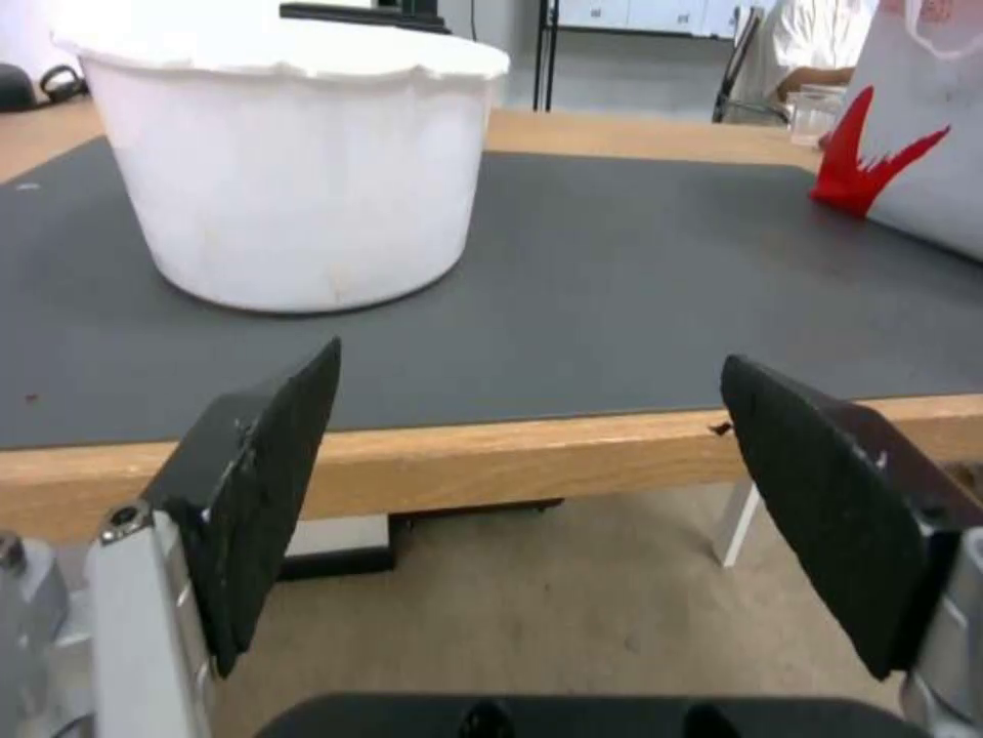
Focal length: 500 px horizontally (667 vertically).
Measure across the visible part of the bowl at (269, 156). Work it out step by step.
True span ~ 19.4 cm
Edges: (114, 156), (481, 156)
Span in the image = 481 - 114 = 367 px
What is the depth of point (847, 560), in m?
0.086
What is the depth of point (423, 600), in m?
1.098
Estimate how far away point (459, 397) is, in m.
0.229
